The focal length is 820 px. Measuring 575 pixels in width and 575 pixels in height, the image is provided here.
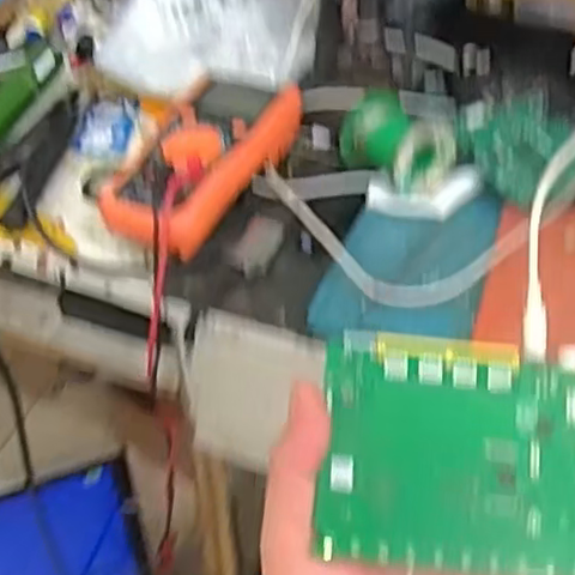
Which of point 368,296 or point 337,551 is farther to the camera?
point 368,296

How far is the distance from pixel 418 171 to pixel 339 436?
0.334 m

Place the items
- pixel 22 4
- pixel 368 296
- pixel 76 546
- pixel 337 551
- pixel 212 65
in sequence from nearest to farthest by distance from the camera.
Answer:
pixel 337 551
pixel 368 296
pixel 212 65
pixel 22 4
pixel 76 546

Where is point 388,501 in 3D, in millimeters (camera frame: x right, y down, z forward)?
(37, 79, 317)

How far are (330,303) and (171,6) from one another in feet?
1.225

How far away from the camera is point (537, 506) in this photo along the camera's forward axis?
0.318 m

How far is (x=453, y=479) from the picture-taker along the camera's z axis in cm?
32.1

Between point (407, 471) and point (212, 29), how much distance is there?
0.545 meters

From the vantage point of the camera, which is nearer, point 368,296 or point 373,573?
point 373,573

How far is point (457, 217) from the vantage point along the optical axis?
2.076 feet

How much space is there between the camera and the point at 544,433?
326 mm

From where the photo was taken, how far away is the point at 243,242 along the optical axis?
601mm

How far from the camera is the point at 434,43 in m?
0.733

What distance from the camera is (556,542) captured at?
0.314 meters

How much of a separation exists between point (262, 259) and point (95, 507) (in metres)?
0.542

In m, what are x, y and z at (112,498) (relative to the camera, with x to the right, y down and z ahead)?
(-0.213, 0.254, 1.012)

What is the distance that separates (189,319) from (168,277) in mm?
33

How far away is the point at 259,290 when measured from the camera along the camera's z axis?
57.3cm

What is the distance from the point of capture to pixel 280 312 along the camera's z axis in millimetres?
559

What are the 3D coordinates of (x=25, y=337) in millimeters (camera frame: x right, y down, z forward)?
(-238, 44, 744)

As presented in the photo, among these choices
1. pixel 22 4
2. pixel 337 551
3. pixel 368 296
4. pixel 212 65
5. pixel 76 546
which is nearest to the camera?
pixel 337 551

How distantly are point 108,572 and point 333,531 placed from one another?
0.922 m

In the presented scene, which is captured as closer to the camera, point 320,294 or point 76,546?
point 320,294
